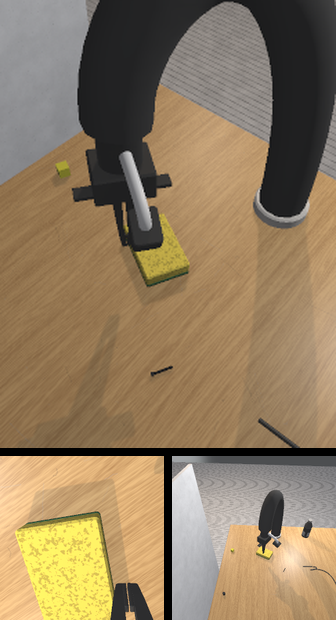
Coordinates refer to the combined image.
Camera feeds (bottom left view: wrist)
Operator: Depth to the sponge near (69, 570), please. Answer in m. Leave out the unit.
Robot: 0.179
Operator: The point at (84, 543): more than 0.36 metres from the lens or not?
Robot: No
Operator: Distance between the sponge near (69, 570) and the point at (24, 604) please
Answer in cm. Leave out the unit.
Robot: 7.9
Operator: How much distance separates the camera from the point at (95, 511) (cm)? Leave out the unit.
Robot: 18.6
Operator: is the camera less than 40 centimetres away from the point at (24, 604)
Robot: Yes
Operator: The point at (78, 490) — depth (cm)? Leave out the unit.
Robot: 18.2
